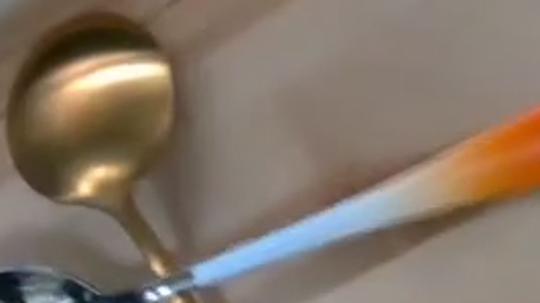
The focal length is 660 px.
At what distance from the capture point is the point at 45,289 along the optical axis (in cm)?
13.1

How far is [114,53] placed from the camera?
0.137 metres

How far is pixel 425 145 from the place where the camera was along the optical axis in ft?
0.424

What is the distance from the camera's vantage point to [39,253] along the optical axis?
0.486ft

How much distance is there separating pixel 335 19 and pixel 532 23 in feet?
0.122

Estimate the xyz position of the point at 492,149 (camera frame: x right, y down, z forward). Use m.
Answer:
(0.043, 0.000, 0.125)

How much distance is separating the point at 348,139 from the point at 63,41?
0.060 meters

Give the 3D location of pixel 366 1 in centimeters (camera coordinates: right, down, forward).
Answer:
(1.9, -2.8, 12.9)

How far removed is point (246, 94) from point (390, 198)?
0.035 m

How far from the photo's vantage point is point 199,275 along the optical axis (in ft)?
0.457

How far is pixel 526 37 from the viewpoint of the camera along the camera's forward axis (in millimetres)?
124

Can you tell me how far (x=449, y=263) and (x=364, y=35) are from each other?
0.048 m

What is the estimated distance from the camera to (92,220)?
145 millimetres

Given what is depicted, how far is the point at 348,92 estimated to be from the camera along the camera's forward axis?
0.131 metres

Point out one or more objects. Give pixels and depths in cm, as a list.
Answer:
- orange-handled spoon (344,224): 13.2 cm
- all-gold spoon (90,106): 13.7 cm
